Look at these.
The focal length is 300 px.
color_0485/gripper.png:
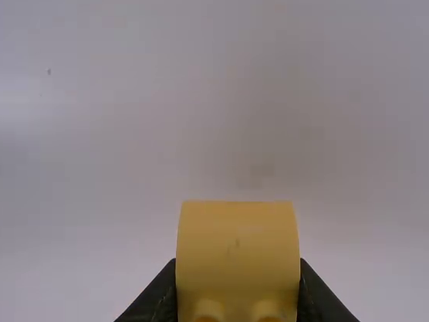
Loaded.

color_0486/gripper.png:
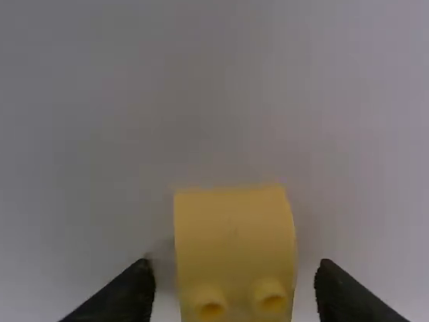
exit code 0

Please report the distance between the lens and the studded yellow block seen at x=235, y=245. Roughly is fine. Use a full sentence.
The distance between the lens and the studded yellow block seen at x=235, y=245 is 74 millimeters.
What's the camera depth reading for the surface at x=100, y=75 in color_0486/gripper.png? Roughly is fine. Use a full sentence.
Relative to the camera, the surface at x=100, y=75 in color_0486/gripper.png sits at a depth of 77 millimeters.
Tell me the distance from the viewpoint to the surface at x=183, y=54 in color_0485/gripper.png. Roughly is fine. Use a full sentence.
Along the camera's viewing axis, the surface at x=183, y=54 in color_0485/gripper.png is 136 millimeters out.
